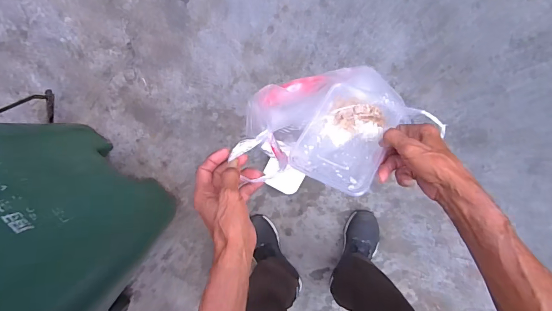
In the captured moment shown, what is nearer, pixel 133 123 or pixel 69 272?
pixel 69 272

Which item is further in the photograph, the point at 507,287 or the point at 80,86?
the point at 80,86

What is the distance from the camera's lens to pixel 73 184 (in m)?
0.69

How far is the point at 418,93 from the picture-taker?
103.4cm

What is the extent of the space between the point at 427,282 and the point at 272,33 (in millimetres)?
928

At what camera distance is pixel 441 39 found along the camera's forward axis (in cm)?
100.3

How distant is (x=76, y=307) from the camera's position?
21.98 inches

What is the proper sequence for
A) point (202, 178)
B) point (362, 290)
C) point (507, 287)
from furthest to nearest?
point (362, 290), point (202, 178), point (507, 287)

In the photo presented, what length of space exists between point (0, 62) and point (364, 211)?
122.0cm

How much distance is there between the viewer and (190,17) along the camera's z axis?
3.369 feet

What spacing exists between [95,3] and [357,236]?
106.1cm

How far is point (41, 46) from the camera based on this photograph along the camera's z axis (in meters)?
1.05

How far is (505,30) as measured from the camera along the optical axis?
98.6 centimetres

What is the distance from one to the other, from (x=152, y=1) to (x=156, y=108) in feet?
1.02

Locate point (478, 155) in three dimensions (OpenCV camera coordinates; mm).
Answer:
(615, -1, 1050)

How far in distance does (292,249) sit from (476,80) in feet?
2.48

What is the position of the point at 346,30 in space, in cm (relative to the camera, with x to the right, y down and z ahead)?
(20.4, -36.4, 100.5)

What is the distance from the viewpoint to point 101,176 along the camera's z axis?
757 mm

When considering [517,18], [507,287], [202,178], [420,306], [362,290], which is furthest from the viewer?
[420,306]

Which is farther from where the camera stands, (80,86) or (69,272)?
(80,86)

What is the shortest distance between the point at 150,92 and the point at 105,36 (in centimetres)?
21.2

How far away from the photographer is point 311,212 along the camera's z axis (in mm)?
1096

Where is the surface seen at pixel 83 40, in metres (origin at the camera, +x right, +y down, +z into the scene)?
(-0.586, -0.351, 1.052)
